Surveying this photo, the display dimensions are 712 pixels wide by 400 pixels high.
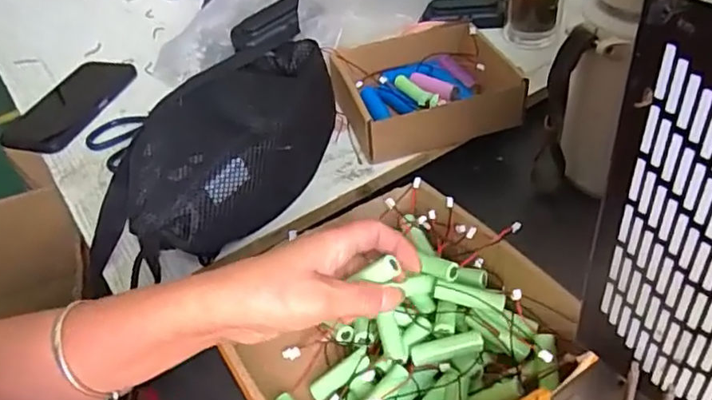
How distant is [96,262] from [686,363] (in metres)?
0.46

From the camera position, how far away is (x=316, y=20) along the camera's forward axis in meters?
0.65

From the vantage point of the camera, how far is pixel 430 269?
1.466 ft

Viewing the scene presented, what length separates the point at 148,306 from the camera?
1.156 feet

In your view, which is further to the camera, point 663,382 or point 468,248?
point 468,248

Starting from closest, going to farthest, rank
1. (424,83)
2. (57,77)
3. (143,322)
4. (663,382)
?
1. (663,382)
2. (143,322)
3. (424,83)
4. (57,77)

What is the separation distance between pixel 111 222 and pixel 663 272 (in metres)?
0.45

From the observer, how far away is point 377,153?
0.59 m

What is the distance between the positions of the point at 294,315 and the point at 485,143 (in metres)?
0.35

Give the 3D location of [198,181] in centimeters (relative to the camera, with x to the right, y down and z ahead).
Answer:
(-12.2, -1.4, 47.2)

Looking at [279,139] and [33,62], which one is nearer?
[279,139]

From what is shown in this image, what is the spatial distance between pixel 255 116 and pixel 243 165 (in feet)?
0.18

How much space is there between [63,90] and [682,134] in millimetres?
735

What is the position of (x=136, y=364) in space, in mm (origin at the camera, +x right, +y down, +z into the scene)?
(-130, 97, 361)

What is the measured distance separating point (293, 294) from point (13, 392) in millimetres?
169

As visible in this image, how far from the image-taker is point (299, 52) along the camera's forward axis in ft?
2.00

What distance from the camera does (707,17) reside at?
0.412ft

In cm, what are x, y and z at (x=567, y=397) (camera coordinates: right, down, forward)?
(7.6, 7.0, 22.2)

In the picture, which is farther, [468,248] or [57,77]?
[57,77]

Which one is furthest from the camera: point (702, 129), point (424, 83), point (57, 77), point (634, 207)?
point (57, 77)

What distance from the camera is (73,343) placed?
35.2 cm

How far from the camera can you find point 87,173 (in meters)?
0.61

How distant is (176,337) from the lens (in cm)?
35.5
